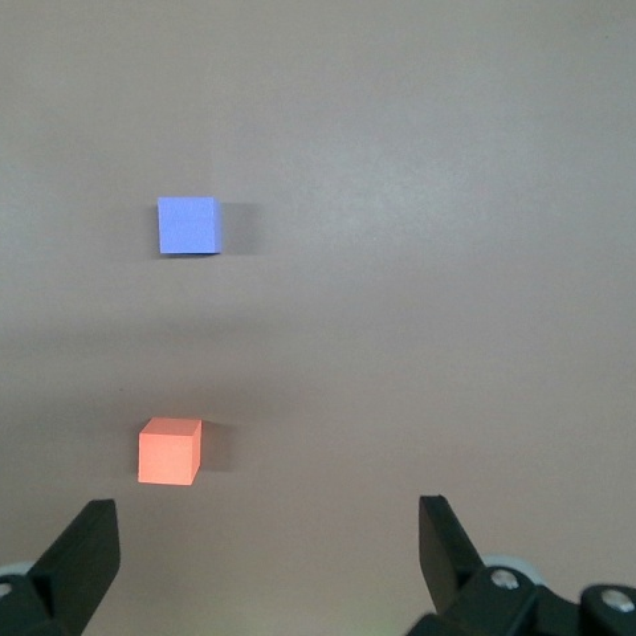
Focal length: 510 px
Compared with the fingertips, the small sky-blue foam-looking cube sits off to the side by 0.108 m left.
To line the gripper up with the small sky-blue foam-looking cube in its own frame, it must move 0.122 m up.
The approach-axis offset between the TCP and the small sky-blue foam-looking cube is 0.406 m.
